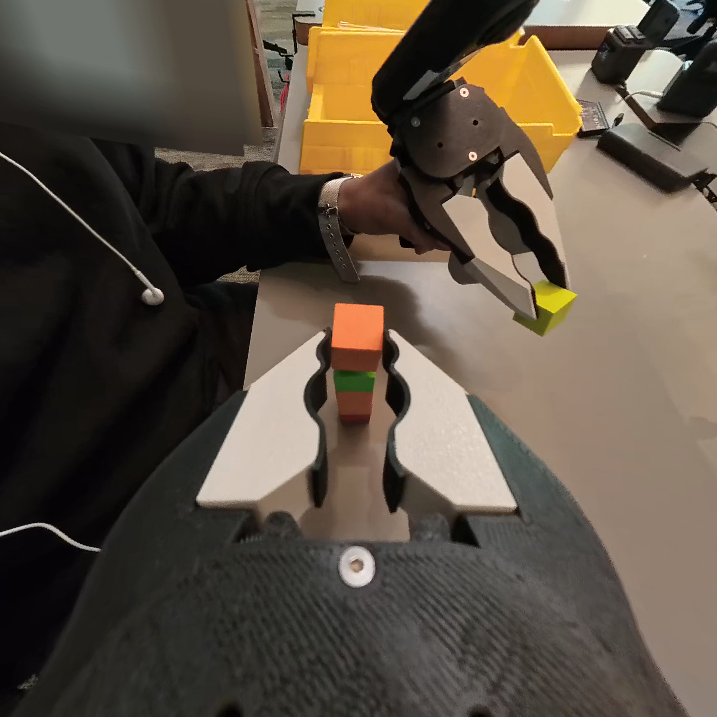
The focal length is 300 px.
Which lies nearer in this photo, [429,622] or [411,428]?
[429,622]

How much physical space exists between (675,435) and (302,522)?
1.060 ft

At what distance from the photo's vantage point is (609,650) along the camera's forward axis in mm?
44

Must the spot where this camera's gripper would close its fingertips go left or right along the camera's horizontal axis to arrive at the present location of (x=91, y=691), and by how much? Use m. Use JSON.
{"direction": "left", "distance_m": 0.034}

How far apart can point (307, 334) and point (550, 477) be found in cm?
25.8

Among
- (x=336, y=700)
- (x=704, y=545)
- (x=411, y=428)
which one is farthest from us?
(x=704, y=545)

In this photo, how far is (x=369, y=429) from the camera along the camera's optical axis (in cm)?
26.1

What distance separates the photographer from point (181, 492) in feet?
0.213

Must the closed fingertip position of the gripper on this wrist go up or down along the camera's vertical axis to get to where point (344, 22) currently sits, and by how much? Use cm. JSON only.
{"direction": "up", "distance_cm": 57.0}

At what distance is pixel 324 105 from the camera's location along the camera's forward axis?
1.492 feet

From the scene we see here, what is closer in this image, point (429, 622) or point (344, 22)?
point (429, 622)

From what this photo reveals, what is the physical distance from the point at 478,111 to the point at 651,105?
1.943 ft

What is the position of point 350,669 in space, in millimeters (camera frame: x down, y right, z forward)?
(41, -1, 40)

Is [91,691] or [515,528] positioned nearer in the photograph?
[91,691]

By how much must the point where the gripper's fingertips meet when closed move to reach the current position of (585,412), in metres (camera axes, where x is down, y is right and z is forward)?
(0.063, 0.203, 0.116)

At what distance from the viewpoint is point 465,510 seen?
0.063 m

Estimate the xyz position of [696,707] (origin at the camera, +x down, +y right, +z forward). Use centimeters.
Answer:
(21.3, 20.7, 18.4)

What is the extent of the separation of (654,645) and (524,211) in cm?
30.0

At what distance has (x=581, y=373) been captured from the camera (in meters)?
0.287

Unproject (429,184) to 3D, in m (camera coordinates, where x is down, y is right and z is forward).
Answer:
(-0.113, 0.046, 0.195)

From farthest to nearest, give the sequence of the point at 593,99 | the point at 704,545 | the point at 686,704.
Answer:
the point at 593,99 → the point at 704,545 → the point at 686,704

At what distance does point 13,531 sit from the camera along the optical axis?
18.1cm

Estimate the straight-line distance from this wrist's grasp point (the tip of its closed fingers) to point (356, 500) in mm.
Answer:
150

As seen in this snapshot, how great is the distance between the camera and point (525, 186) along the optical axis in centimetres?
20.3

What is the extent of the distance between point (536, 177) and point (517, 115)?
31.7cm

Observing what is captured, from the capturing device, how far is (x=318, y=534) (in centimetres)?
22.5

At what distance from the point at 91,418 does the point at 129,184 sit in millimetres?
220
